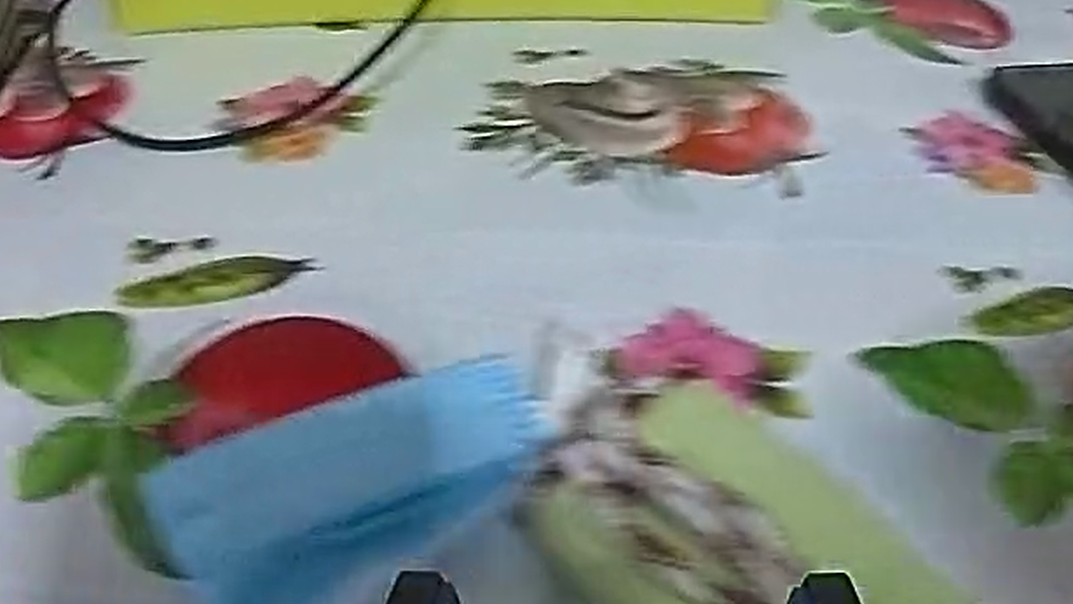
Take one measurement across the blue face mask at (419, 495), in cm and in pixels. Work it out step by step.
Real size ≈ 8.1 cm
Edges: (192, 594), (552, 438)
Apparent size = √((552 - 192)² + (594 - 438)²) = 392 px
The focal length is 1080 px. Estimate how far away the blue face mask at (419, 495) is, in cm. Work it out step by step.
Depth = focal length · real size / apparent size = 1080 · 8.1 / 392 = 22.3 cm
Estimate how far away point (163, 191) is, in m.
0.318
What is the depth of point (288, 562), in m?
0.202
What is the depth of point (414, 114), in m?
0.359
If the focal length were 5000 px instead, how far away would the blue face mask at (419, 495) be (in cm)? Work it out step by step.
Depth = focal length · real size / apparent size = 5000 · 8.1 / 392 = 103.3 cm
